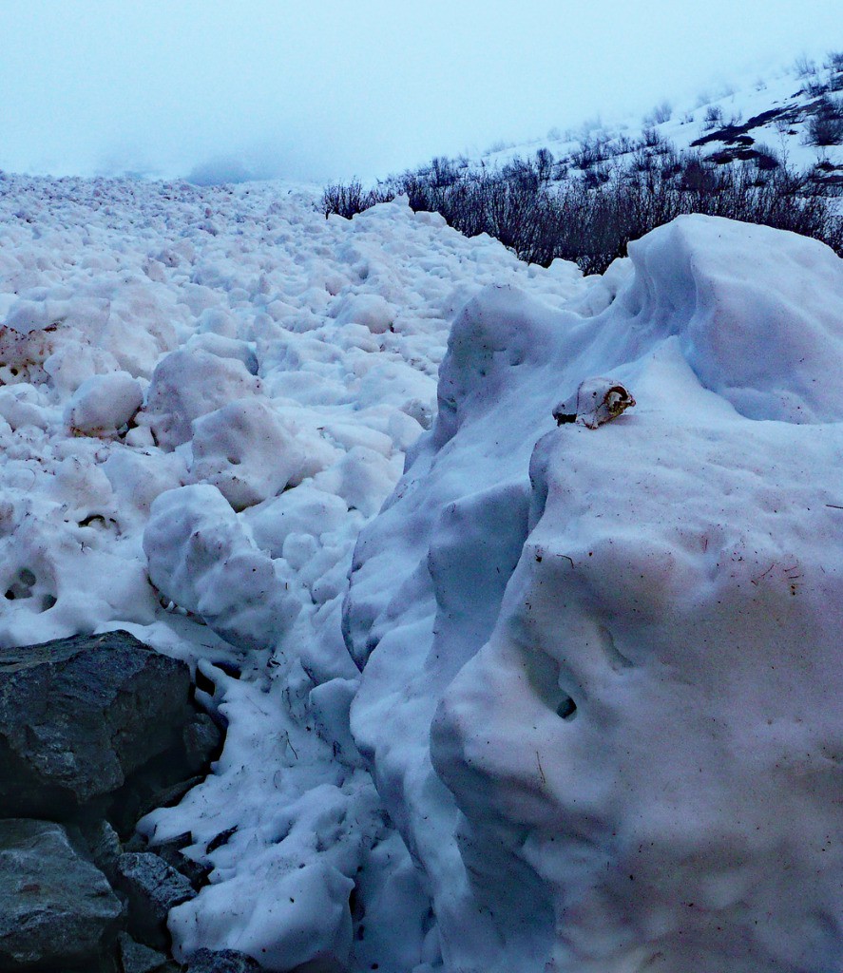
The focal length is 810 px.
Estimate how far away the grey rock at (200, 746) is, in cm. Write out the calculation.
Edges: (199, 713), (199, 771)
True span: about 14.5 cm
Span in pixels = 771 - 713 = 58 px
Depth = focal length * true span / span in pixels = 810 * 14.5 / 58 = 202.5 cm
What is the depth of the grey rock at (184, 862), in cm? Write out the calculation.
Edges: (164, 842), (209, 883)
True span: about 12.3 cm
Span in pixels = sqrt((209 - 164)^2 + (883 - 842)^2) = 61 px
Depth = focal length * true span / span in pixels = 810 * 12.3 / 61 = 163.3 cm
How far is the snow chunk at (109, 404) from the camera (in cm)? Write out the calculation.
Edges: (67, 405), (141, 405)
True span: about 30.1 cm
Span in pixels = 141 - 67 = 74 px
Depth = focal length * true span / span in pixels = 810 * 30.1 / 74 = 329.5 cm
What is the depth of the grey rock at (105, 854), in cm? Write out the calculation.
Edges: (87, 826), (110, 880)
True span: about 12.1 cm
Span in pixels = sqrt((110 - 87)^2 + (880 - 826)^2) = 59 px
Depth = focal length * true span / span in pixels = 810 * 12.1 / 59 = 166.1 cm
